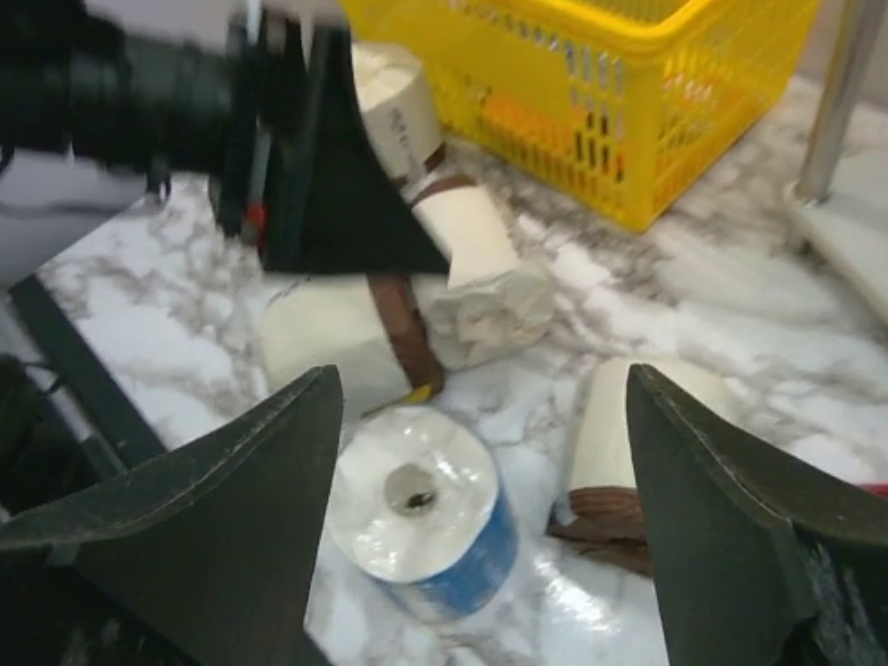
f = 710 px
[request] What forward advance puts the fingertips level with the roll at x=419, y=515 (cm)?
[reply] About 8.8cm.
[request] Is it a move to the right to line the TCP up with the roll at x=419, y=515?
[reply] No.
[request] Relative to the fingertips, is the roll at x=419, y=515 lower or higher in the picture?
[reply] Lower.
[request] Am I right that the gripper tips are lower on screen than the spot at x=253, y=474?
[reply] No.
